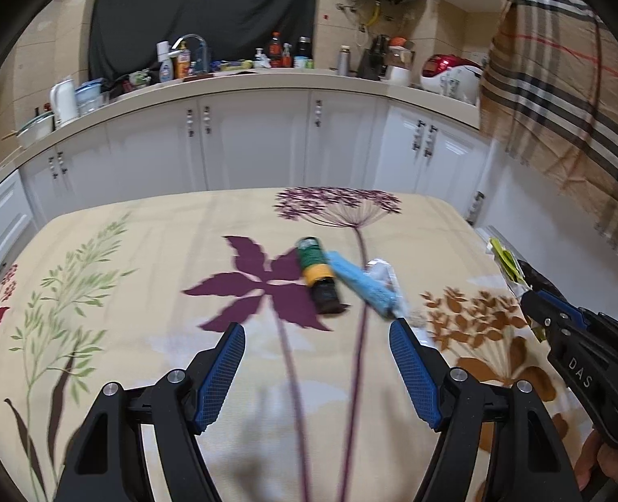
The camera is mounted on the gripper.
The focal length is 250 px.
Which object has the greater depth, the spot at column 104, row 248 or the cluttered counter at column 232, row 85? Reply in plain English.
The cluttered counter at column 232, row 85, by depth.
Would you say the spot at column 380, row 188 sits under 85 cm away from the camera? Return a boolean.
false
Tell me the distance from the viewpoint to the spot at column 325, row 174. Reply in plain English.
Roughly 111.5 cm from the viewpoint.
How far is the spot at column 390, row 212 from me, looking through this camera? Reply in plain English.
I'd say 30.9 cm.
